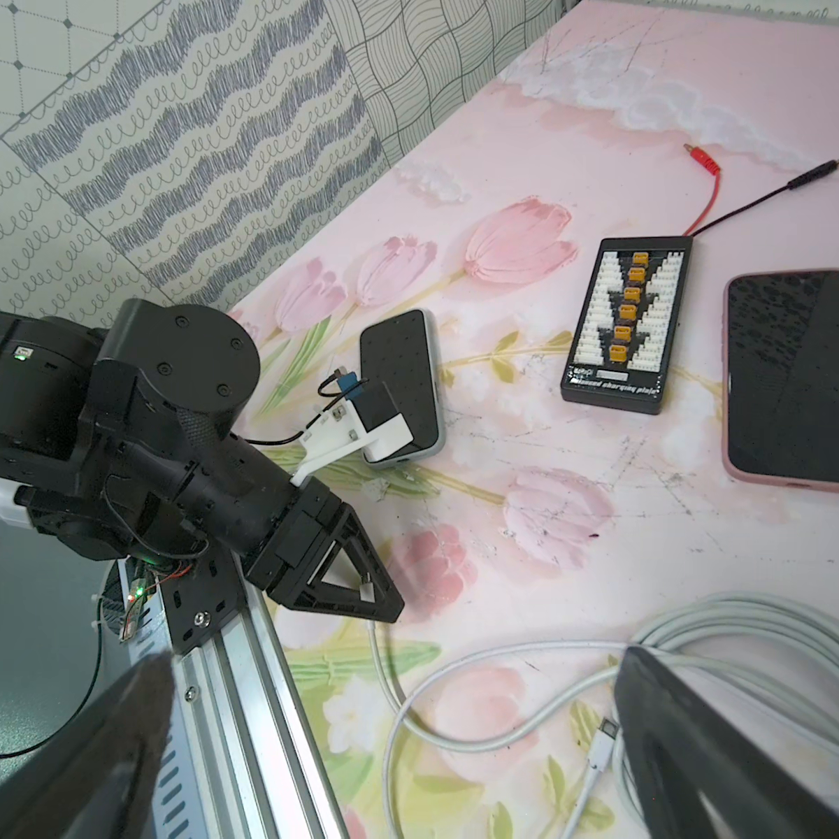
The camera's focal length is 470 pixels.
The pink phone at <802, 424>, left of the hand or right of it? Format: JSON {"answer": "right"}
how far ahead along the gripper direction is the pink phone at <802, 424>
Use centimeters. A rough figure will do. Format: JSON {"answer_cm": 19}
